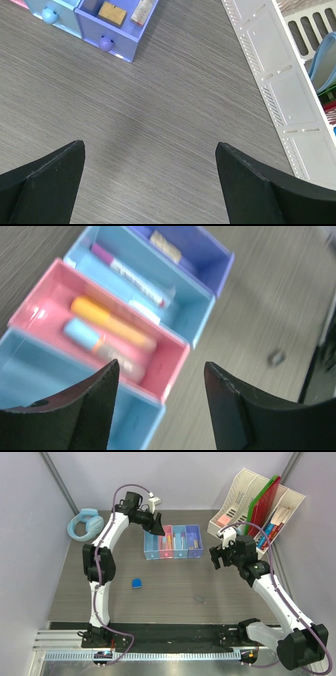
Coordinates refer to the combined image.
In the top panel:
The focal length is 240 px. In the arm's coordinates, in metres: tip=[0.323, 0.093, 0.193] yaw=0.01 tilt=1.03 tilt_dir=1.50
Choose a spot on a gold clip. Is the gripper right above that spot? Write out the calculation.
Gold clip: at (112, 13)
Spot straight below the gripper: (133, 150)
Gap right in the picture ≈ -0.033 m
Gap up in the picture ≈ 0.181 m
Picture right, in the arm's axes = (cos(yaw), sin(yaw)) = (cos(0.01), sin(0.01)) = (1.000, 0.010)
Picture up, in the arm's axes = (-sin(yaw), cos(yaw)) = (-0.010, 1.000)
Move = gap right × picture right + gap up × picture up = -0.033 × (1.000, 0.010) + 0.181 × (-0.010, 1.000) = (-0.035, 0.181) m
Target = tip + move = (0.323, 0.093) + (-0.035, 0.181) = (0.288, 0.274) m
Length of the move = √((-0.035)² + 0.181²) = 0.184 m
Lined up (within 0.02 m)? 0.184 ≥ 0.02, so no
